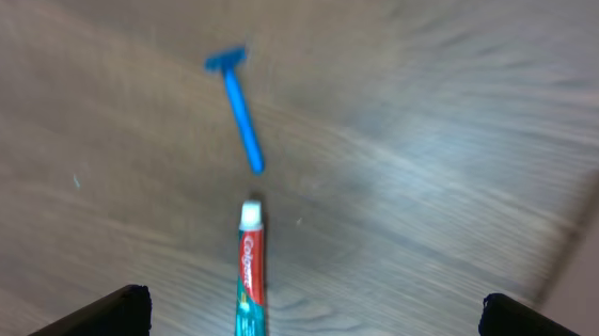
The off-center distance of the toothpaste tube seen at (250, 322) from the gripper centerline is 59 millimetres to the left.
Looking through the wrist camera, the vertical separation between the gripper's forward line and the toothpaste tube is 186 millimetres down.
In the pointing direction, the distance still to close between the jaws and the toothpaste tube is 162 millimetres.
